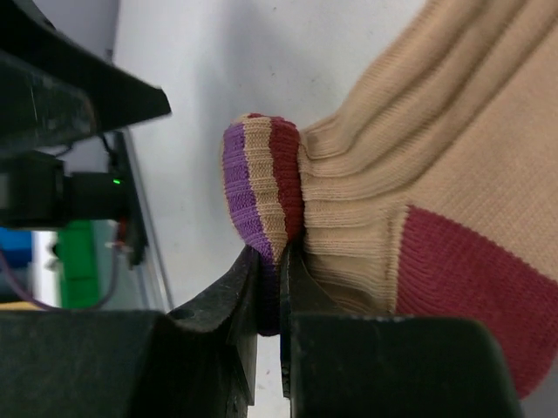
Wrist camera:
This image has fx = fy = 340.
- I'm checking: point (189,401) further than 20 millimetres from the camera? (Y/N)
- Y
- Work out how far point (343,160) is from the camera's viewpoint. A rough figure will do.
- 121 millimetres
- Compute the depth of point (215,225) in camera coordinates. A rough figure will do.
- 241 millimetres
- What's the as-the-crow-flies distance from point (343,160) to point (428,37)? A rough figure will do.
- 45 millimetres
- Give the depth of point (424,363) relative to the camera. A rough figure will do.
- 31 millimetres
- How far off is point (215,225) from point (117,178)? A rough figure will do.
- 260 millimetres
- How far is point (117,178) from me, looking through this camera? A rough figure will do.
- 435 millimetres
